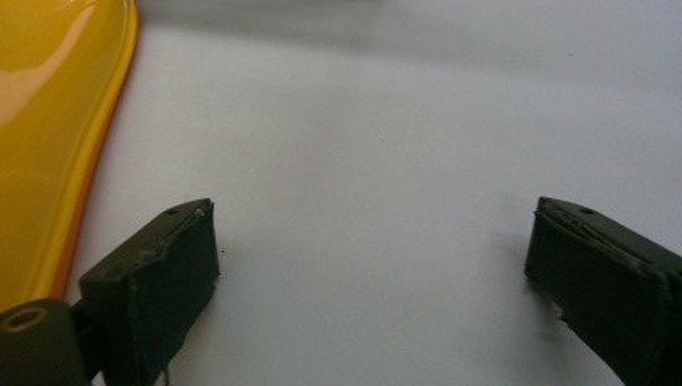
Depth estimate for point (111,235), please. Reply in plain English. From the viewpoint of this photo, point (111,235) is 11.0cm away.
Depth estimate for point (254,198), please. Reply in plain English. From the viewpoint of this photo, point (254,198) is 11.5cm away.
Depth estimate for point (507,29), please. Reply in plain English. From the viewpoint of this photo, point (507,29) is 15.2cm away.
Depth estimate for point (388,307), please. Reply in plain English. From the viewpoint of this photo, point (388,307) is 9.9cm away.
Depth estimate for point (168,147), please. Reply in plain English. From the viewpoint of this photo, point (168,147) is 12.5cm away.
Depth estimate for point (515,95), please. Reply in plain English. From the viewpoint of this photo, point (515,95) is 13.4cm away.
